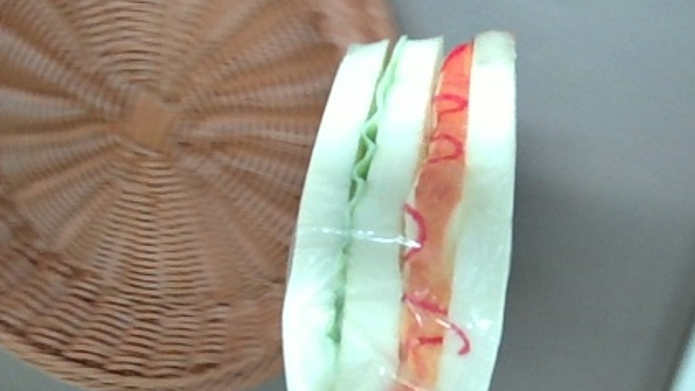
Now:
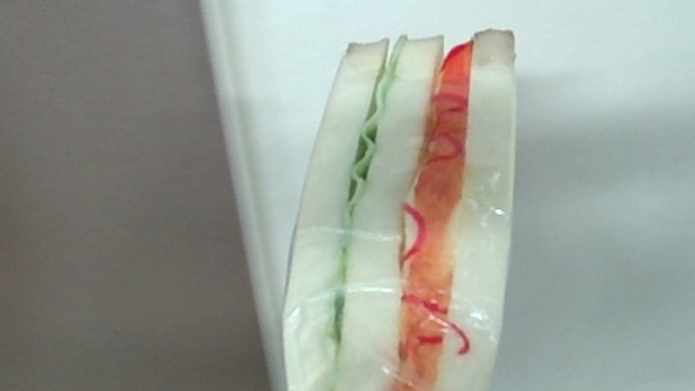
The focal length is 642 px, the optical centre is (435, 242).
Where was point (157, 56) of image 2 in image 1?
[688, 169]
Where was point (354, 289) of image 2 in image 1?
moved
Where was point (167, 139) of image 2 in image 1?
[661, 228]
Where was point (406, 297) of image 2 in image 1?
moved
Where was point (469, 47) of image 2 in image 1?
moved
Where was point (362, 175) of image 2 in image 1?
moved
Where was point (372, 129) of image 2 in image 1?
moved
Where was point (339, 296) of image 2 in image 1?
moved
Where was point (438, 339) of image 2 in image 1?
moved
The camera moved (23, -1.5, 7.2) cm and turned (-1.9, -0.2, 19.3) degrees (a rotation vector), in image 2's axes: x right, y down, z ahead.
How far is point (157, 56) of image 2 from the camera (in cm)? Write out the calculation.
In image 1: (688, 169)
Lens distortion: small
Corrected for the turn = (688, 169) rotated by (1.9, 0.2, -19.3) degrees = (650, 67)
Shift in x = 650 - 157 = 493 px
Pixels from centre = 650 - 435 = 215 px
Depth = (focal length * move right - pixels from centre * move ahead) / shift = (642 * 23 - 215 * 7.2) / 493 = (14766 - 1548) / 493 = 13218 / 493 = 26.8 cm
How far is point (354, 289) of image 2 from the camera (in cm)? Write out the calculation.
In image 1: it moved, so can't triangulate
Estimated depth ≈ 13.4 cm
